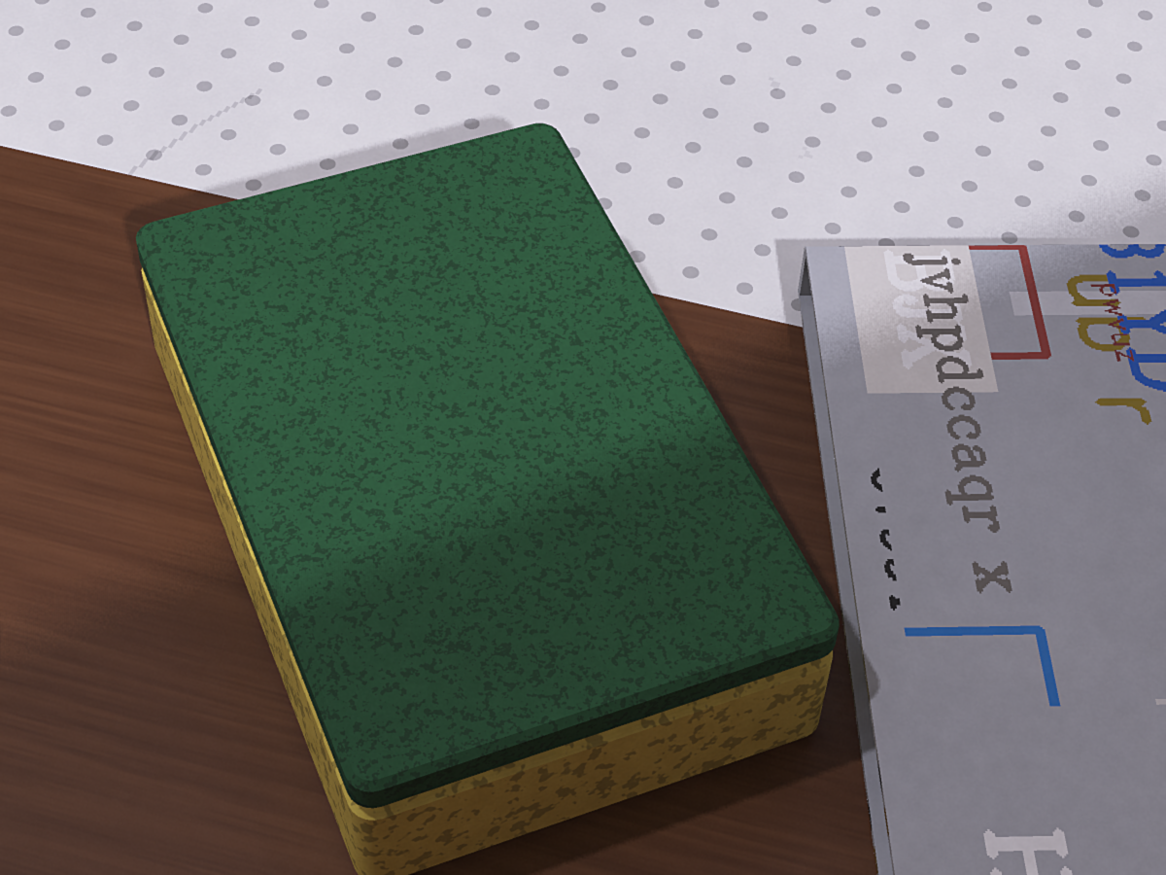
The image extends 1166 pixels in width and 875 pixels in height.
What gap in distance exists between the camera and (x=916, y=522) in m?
0.32

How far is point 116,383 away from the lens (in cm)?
34.8

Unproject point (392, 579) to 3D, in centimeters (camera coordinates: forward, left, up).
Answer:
(29.3, 2.5, -1.9)

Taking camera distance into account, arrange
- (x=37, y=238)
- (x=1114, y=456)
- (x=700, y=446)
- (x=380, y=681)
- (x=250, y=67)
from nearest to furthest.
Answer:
(x=380, y=681)
(x=700, y=446)
(x=1114, y=456)
(x=37, y=238)
(x=250, y=67)

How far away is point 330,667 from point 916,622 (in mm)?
83

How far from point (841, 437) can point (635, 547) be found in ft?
0.16

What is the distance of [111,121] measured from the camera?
385mm

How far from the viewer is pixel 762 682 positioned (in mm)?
294

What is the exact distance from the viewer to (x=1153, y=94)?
0.40m

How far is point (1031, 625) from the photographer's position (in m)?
0.31

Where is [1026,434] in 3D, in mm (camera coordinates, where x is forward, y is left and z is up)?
(332, -66, 1)

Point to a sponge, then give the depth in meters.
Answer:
(479,497), 0.302 meters

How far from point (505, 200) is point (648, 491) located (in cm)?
5.9

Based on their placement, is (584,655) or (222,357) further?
(222,357)

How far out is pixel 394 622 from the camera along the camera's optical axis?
0.29m

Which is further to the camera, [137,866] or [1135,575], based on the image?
[1135,575]

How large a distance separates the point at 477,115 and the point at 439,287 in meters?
0.07

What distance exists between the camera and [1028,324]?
1.135 ft
